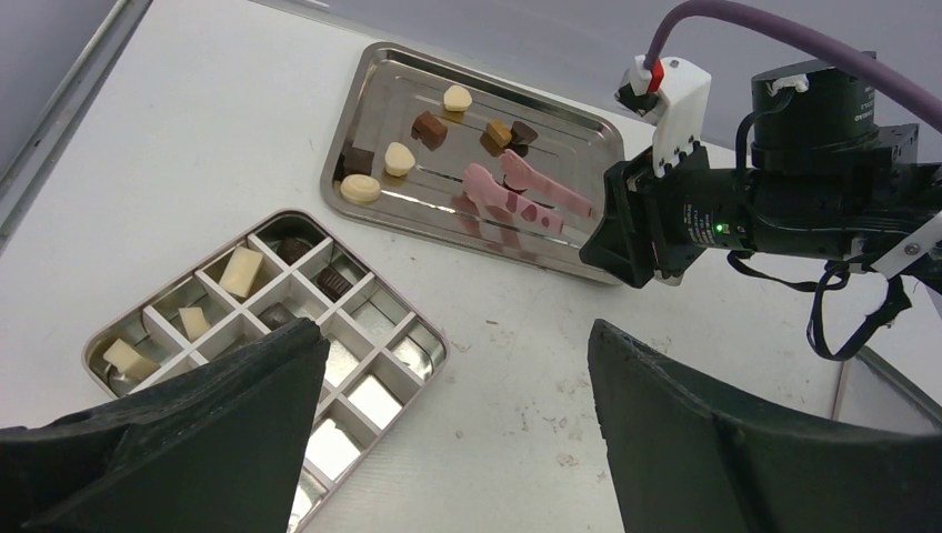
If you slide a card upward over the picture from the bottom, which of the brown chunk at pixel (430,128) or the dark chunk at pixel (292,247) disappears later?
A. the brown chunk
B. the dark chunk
A
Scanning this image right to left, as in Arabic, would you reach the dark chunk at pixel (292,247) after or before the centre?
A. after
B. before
A
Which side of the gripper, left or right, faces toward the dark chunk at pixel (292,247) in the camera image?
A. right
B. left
B
